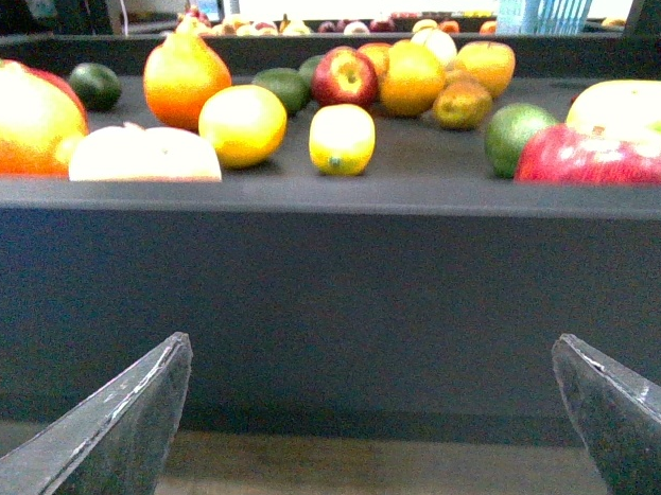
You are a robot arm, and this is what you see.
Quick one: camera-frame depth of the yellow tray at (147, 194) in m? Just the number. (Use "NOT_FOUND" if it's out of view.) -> NOT_FOUND
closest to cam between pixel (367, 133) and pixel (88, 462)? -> pixel (88, 462)
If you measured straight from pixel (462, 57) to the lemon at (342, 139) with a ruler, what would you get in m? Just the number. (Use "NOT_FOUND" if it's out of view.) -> 0.331
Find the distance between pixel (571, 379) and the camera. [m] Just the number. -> 0.093
